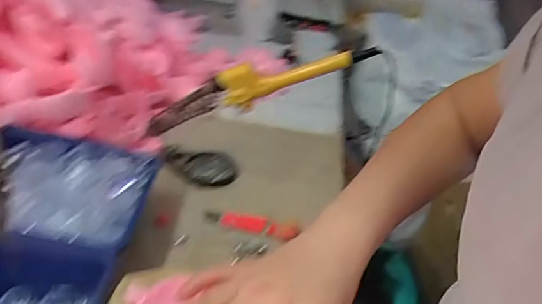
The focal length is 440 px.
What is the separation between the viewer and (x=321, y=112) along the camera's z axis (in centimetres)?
75.8

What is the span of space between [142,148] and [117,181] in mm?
138

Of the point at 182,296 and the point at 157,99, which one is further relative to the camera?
the point at 157,99

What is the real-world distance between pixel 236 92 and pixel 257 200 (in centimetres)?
13.1

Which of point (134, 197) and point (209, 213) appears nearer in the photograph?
point (134, 197)

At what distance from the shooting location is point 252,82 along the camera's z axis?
488mm

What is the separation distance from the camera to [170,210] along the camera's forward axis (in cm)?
48.8

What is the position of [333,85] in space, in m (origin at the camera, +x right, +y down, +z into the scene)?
(0.107, -0.113, 0.749)

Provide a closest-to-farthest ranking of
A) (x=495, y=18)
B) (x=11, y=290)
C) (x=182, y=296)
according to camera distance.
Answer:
1. (x=182, y=296)
2. (x=11, y=290)
3. (x=495, y=18)

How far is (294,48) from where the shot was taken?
0.947m

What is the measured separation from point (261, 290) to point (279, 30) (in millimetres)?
953

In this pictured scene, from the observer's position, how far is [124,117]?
621 mm

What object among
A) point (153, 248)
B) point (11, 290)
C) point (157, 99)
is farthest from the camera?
point (157, 99)

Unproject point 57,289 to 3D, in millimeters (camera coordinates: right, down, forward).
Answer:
(-175, 113, 361)

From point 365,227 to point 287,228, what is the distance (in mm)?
164

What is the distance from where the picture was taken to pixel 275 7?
1.109 meters

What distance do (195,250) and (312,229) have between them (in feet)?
0.522

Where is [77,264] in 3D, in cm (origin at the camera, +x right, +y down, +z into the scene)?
(-15.6, 9.1, 35.5)

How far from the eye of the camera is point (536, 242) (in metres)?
0.224

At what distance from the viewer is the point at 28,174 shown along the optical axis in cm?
42.1

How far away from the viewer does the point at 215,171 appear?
54.9 centimetres

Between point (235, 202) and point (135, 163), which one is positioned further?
point (235, 202)

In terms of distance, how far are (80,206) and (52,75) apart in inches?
8.62
